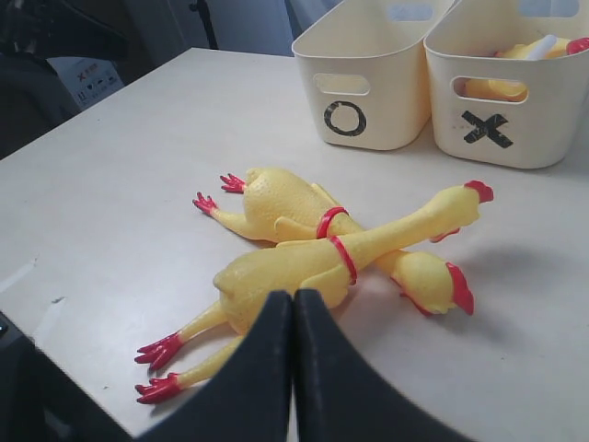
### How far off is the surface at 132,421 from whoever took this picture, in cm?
40.5

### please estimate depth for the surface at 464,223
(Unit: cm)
43.2

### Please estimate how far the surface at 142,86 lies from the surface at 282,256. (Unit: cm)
77.9

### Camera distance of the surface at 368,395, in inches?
2.8

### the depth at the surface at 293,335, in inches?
3.8

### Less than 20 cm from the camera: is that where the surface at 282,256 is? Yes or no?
no

